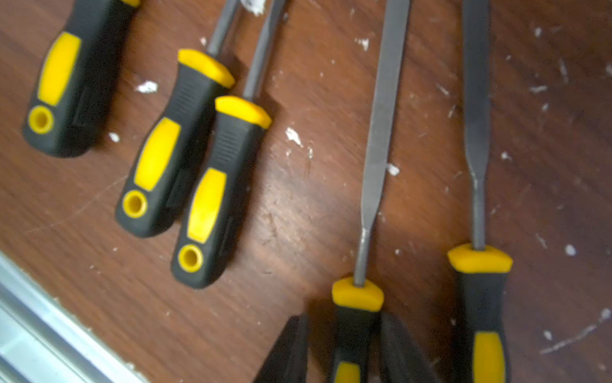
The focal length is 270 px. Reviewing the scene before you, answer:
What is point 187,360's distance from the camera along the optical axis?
11.6 cm

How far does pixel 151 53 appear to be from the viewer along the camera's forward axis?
103 millimetres

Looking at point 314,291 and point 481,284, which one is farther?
point 314,291

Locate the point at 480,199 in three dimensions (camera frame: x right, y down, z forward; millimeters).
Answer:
(58, 2, 85)

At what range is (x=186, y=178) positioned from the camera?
96 mm

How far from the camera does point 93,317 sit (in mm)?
123

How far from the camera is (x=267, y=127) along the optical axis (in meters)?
0.095

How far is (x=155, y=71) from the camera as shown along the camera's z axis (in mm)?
104

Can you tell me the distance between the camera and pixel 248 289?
107 millimetres

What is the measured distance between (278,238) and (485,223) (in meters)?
0.072

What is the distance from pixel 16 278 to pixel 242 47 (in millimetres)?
138

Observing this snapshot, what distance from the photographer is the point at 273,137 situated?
0.098 meters

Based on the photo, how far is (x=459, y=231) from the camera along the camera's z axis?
0.089m

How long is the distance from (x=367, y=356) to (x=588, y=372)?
7.5cm

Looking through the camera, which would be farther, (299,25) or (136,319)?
(136,319)

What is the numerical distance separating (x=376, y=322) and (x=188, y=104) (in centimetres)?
9.5

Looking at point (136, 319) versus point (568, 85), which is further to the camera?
point (136, 319)

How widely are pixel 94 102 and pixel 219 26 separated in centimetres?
5.3

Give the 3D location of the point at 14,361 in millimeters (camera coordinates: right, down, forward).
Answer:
(-131, 71, 134)

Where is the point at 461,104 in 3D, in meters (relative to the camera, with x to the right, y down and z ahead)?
(0.052, -0.027, 0.084)

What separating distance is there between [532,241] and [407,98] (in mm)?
61
